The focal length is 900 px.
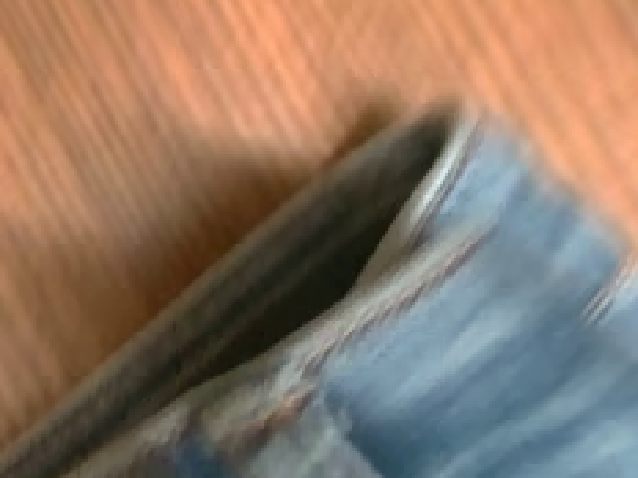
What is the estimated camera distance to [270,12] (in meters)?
0.15

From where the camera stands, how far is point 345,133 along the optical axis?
15.6cm

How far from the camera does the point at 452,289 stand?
15.7 centimetres

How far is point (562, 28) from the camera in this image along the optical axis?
169mm

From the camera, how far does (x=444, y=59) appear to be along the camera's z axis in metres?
0.16

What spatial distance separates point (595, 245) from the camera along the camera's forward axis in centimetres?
16.7

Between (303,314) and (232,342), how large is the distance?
1.3 centimetres

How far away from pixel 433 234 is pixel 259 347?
3.5 centimetres

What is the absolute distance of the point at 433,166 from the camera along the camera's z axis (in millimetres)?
158

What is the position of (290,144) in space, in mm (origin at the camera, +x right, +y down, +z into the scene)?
(-5, -16, 153)

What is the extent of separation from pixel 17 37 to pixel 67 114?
0.049ft

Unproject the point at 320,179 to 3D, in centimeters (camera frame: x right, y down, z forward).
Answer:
(0.0, -1.0, 15.4)

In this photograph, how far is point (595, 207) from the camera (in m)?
0.17

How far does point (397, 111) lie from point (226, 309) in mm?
46

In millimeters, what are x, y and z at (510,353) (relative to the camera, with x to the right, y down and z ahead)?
(32, 19, 160)

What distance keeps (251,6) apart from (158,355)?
0.06m

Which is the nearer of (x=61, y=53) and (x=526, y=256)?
(x=61, y=53)

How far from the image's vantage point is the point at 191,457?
0.15m

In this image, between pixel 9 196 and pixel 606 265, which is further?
pixel 606 265

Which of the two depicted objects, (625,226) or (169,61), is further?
(625,226)

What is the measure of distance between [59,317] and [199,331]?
2.3 cm
